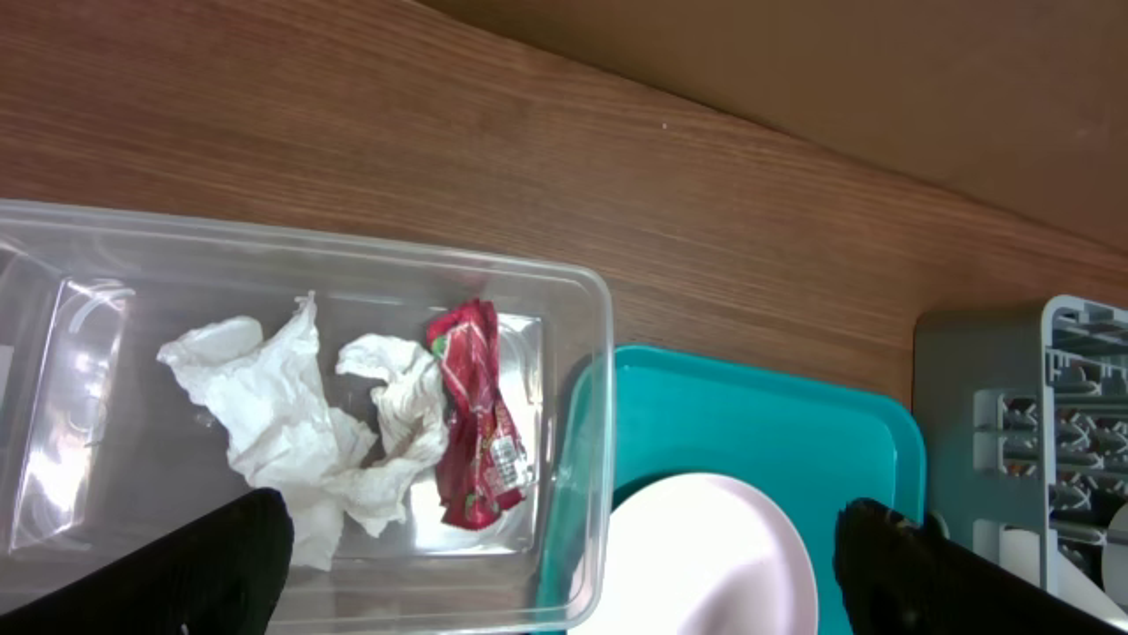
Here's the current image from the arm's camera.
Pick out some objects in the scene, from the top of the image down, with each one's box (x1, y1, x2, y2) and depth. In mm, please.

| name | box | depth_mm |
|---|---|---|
| clear plastic bin | [0, 201, 613, 633] | 325 |
| crumpled white tissue | [157, 293, 446, 570] | 315 |
| gray dish rack | [913, 296, 1128, 594] | 407 |
| red snack wrapper | [427, 300, 527, 529] | 343 |
| crumpled white tissue | [328, 335, 449, 534] | 347 |
| teal tray | [541, 346, 925, 635] | 455 |
| white plate | [571, 474, 818, 635] | 412 |

